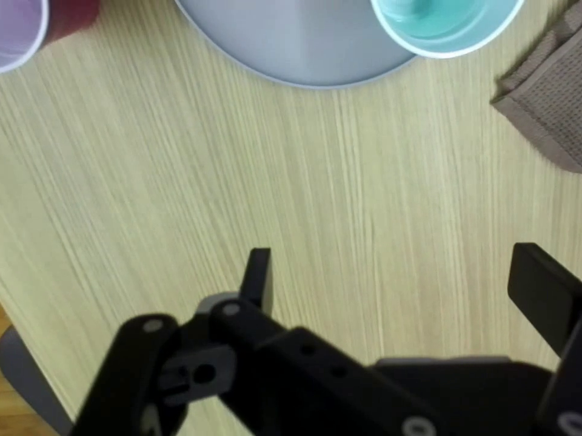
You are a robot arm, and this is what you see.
point (x=234, y=184) distance to camera - 17 inches
lens-to-point (x=454, y=151) distance - 16 inches
camera-to-point (x=524, y=306) distance - 6 inches
point (x=389, y=341) → point (x=234, y=184) length - 10 inches
